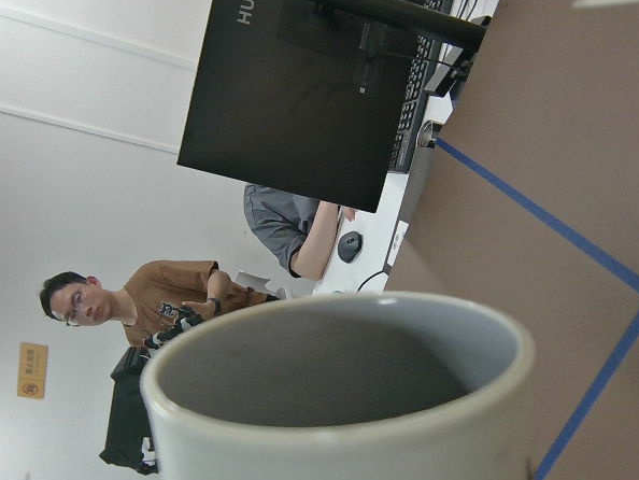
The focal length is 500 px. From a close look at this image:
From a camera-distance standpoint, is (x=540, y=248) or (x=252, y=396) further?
(x=540, y=248)

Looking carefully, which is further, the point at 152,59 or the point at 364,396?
the point at 152,59

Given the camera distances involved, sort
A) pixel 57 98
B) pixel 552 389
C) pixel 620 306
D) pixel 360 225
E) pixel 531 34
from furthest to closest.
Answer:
pixel 57 98
pixel 360 225
pixel 531 34
pixel 552 389
pixel 620 306

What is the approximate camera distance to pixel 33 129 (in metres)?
2.368

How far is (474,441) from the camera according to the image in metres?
0.084

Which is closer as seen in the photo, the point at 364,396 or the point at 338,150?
the point at 364,396

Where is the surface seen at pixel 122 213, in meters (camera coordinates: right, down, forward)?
(-1.032, -0.138, 2.585)

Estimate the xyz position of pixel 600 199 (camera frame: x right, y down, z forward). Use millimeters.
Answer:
(228, -33, 406)

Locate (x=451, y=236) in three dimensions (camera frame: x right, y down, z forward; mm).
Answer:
(164, -5, 622)

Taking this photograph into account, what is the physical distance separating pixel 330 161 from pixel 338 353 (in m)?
0.642

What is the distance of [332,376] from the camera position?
15.0 centimetres

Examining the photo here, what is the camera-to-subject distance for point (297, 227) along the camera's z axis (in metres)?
1.540

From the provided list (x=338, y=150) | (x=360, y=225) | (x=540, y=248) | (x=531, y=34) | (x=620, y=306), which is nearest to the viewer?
(x=620, y=306)

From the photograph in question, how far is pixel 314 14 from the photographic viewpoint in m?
0.739

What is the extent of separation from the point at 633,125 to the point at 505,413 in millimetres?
382

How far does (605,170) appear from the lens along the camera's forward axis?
0.408 meters

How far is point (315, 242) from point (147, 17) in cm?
154.7

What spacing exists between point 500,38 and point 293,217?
986 millimetres

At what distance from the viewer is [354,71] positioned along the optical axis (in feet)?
2.518

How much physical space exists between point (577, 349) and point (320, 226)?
3.461 ft

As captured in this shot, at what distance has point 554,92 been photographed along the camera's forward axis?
48.9 centimetres

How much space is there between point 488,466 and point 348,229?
50.59 inches

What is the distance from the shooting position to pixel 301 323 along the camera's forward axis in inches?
5.77
